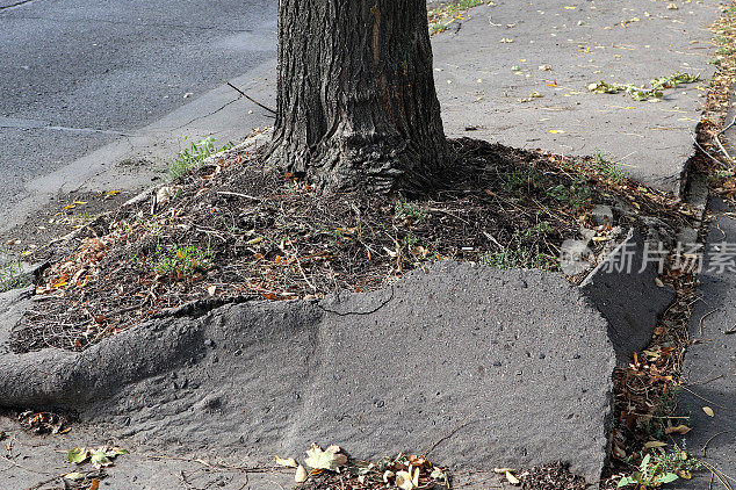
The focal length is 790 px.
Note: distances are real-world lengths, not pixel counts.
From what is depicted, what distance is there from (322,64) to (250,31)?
5783mm

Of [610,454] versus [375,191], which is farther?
[375,191]

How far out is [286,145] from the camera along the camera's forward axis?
13.8ft

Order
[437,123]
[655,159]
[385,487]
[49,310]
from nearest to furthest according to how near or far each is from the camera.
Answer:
1. [385,487]
2. [49,310]
3. [437,123]
4. [655,159]

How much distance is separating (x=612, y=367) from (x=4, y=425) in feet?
8.13

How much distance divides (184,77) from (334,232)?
4.59m

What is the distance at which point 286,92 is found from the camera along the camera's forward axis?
4.11 m

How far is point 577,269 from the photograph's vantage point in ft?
12.1

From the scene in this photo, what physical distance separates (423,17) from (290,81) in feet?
2.45

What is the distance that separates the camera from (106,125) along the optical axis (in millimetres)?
6491

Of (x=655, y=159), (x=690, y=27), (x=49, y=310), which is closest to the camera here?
(x=49, y=310)

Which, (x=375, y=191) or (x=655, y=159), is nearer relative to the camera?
(x=375, y=191)

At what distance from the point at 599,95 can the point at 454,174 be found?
3.09 m

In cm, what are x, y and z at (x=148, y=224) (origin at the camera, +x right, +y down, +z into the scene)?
(-115, -11, 410)

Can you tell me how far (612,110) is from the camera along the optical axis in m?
6.38

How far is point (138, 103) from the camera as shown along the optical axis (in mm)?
6994

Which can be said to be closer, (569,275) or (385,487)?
(385,487)

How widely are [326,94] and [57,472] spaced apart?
2139mm

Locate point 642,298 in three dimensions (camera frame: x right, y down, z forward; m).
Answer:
(1.31, 0.26, 3.78)

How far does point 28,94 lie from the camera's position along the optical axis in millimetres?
7136

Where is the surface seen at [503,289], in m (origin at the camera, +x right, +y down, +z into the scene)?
(0.57, 0.19, 3.36)

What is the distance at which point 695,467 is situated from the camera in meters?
2.84

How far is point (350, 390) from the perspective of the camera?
3129mm
